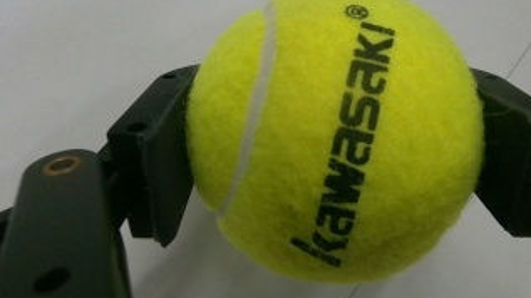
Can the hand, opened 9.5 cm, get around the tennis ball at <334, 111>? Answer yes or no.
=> Yes.
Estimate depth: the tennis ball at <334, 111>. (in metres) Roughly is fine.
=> Approximately 0.07 m.
